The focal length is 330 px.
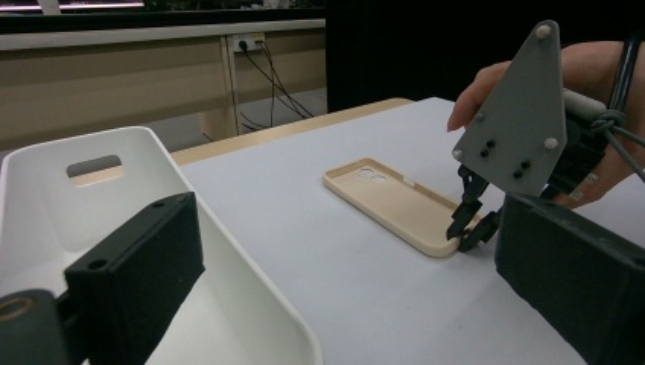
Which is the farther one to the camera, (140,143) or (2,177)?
(140,143)

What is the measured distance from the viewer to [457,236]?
29.0 centimetres

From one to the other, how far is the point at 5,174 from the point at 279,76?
1.64 metres

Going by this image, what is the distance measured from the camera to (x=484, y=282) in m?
0.26

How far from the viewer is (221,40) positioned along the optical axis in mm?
1486

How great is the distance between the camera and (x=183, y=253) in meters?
0.08

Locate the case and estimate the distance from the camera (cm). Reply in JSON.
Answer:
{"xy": [396, 203], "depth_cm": 35.3}

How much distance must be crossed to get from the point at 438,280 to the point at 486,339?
2.12 inches

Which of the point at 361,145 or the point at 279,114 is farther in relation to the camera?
the point at 279,114

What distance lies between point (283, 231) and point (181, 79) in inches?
54.56

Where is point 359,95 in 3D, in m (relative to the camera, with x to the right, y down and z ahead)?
(0.170, -0.394, 1.486)

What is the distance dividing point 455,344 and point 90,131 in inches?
60.76

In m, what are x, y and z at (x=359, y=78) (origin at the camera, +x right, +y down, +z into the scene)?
(0.165, -0.456, 1.444)

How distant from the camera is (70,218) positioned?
275 millimetres

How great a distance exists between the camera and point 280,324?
13.5cm

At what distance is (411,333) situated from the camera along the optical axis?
0.714 ft

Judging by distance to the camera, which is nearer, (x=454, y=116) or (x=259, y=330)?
(x=259, y=330)

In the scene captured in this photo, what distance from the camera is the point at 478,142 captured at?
0.655 ft
